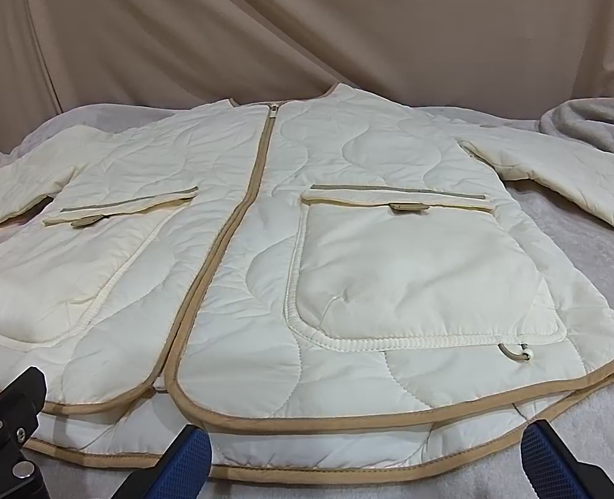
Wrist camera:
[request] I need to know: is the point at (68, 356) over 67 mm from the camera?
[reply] Yep.
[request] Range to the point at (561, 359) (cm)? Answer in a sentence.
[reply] Seen from the camera, the point at (561, 359) lies at a depth of 12.8 cm.
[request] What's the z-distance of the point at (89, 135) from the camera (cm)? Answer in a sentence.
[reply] The camera is separated from the point at (89, 135) by 53.3 cm.
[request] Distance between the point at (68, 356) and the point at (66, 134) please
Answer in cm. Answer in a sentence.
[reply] The direct distance between the point at (68, 356) and the point at (66, 134) works out to 54.8 cm.
